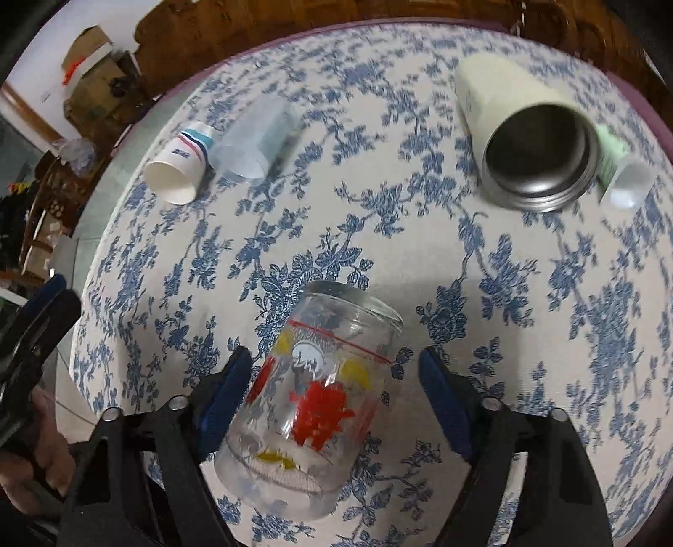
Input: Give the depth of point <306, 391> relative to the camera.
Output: 91 millimeters
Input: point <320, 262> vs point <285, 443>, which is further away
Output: point <320, 262>
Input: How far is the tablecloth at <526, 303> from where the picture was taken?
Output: 128 millimeters
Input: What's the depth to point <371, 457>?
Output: 125 millimeters
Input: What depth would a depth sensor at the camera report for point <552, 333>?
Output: 116 millimeters
